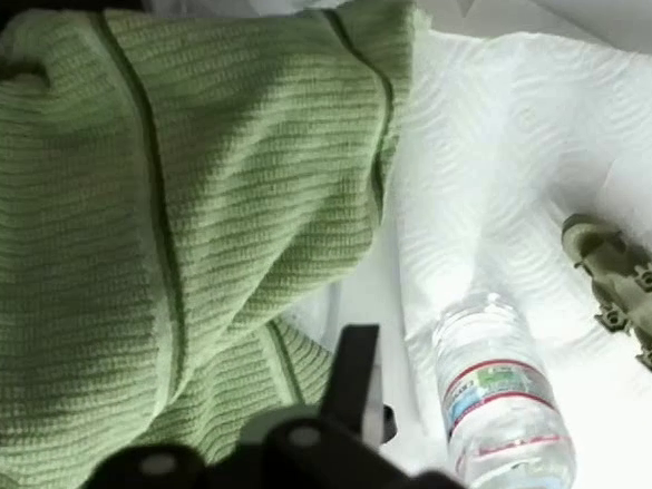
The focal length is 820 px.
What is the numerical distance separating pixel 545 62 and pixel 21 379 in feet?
1.096

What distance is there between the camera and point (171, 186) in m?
0.253

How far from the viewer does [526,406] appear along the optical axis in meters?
0.389

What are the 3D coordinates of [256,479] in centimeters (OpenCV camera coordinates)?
(-0.9, 3.3, 11.5)

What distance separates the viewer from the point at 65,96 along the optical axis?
0.876 feet

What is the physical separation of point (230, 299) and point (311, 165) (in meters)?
0.051

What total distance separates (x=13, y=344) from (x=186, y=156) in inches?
2.84

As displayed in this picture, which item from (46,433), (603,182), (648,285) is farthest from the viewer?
(603,182)

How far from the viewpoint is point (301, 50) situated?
0.271 meters

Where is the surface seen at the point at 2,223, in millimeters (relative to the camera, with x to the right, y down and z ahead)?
(-93, -6, 255)

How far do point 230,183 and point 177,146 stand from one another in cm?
1.9

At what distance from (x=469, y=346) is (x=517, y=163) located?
114 mm

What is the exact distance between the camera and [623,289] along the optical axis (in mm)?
466

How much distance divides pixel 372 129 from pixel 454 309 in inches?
10.48

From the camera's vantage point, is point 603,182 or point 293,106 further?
point 603,182

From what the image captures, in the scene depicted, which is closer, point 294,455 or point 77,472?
point 294,455

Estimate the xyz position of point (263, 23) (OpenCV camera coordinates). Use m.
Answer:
(-0.020, -0.073, 0.278)

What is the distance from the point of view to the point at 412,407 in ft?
1.853

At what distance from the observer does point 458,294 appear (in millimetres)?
520

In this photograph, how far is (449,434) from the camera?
41.5 centimetres

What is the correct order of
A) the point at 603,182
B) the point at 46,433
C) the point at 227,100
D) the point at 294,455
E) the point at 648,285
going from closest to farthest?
the point at 294,455
the point at 46,433
the point at 227,100
the point at 648,285
the point at 603,182

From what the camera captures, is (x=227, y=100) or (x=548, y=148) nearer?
(x=227, y=100)

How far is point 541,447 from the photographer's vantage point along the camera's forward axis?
0.370 meters
